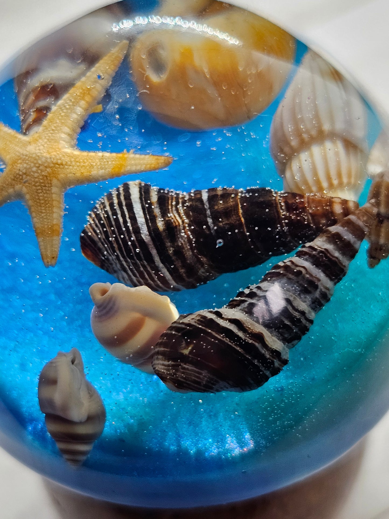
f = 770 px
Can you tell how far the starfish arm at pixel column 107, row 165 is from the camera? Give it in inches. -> 3.0 in
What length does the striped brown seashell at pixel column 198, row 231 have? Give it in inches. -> 1.0 in
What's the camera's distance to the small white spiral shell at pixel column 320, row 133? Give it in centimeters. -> 7.9 cm
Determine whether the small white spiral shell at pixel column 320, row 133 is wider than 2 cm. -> no
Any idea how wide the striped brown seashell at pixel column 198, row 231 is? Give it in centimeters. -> 0.9 cm
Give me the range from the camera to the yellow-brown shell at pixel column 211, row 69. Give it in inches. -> 3.2 in
